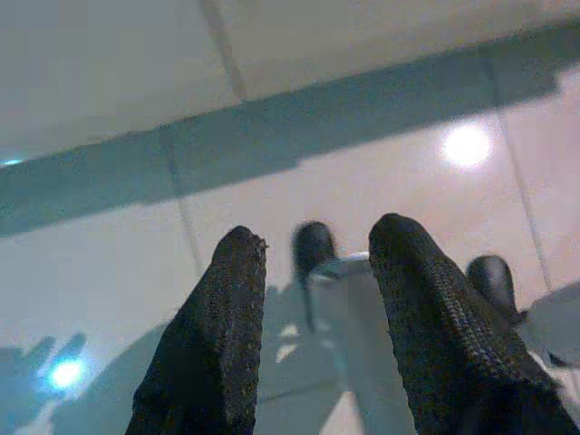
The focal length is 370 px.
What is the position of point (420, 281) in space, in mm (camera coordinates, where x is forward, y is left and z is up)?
(74, -25, -13)

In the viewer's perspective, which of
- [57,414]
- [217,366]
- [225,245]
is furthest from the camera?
[57,414]

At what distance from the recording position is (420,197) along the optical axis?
637 mm

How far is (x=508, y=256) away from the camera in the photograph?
25.05 inches

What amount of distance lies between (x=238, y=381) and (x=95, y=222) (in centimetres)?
65.5

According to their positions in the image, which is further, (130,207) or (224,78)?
(130,207)

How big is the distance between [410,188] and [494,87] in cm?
23.7

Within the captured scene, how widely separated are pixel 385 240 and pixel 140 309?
2.052 ft

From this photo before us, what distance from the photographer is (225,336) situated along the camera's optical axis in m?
0.065

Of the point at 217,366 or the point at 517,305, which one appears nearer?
the point at 217,366

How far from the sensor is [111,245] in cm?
63.0

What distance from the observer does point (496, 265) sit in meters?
0.620

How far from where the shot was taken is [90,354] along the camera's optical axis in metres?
0.623

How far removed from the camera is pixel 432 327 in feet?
0.218

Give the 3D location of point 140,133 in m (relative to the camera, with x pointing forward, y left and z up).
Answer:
(0.632, 0.261, 0.142)

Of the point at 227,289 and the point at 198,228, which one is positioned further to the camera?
the point at 198,228

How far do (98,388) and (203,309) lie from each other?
691mm

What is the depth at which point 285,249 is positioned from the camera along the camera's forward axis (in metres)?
0.623

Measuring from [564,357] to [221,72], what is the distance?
52.1 cm

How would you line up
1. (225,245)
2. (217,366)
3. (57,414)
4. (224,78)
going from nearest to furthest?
(217,366)
(225,245)
(224,78)
(57,414)

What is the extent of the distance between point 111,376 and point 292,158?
0.480 metres

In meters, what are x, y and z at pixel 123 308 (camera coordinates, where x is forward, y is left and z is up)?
(0.626, 0.288, -0.156)

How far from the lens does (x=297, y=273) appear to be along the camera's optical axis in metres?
0.623
